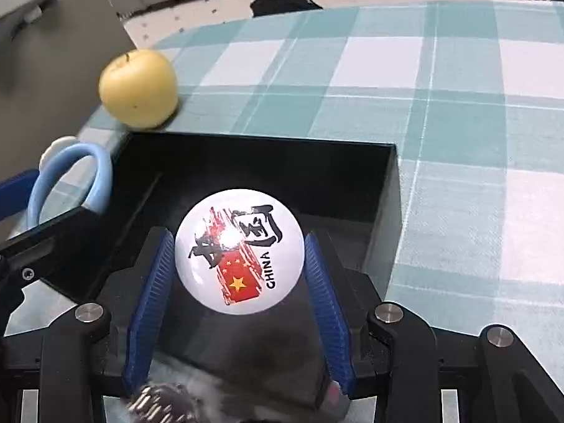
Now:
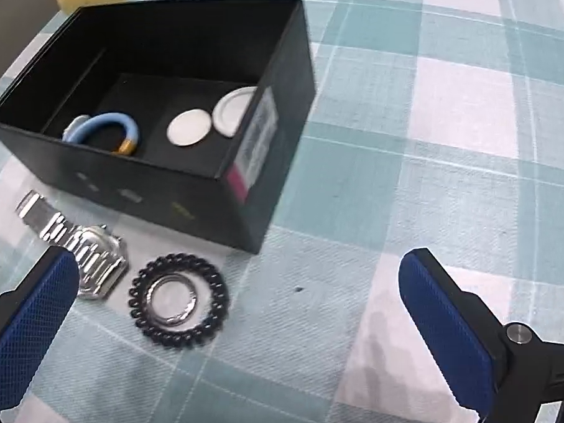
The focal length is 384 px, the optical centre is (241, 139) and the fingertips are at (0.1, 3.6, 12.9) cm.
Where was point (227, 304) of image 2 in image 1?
out of view
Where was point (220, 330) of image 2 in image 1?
out of view
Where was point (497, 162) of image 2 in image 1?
out of view
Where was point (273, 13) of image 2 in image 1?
[367, 160]
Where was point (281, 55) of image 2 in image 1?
[381, 221]
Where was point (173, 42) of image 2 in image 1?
[241, 174]
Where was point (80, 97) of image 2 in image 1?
[140, 227]
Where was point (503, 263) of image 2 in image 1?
out of view
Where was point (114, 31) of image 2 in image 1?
[173, 158]
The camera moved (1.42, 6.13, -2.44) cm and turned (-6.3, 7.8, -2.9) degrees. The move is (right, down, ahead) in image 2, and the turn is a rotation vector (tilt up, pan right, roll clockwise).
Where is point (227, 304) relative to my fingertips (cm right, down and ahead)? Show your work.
In image 1: out of view, so can't triangulate
Estimated depth ≈ 17.3 cm
Right of the camera ≈ -0.7 cm
Down from the camera ≈ 8.0 cm
Offset = (right, down, depth) − fingertips = (-0.7, 8.0, 17.3) − (0.1, 3.6, 12.9) = (-0.8, 4.4, 4.4) cm
Would the fingertips close on that exact spot? no
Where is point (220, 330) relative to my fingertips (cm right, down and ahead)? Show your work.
In image 1: out of view, so can't triangulate
Estimated depth ≈ 16.6 cm
Right of the camera ≈ -1.0 cm
Down from the camera ≈ 9.1 cm
Offset = (right, down, depth) − fingertips = (-1.0, 9.1, 16.6) − (0.1, 3.6, 12.9) = (-1.1, 5.5, 3.7) cm
Would the fingertips close on that exact spot? no
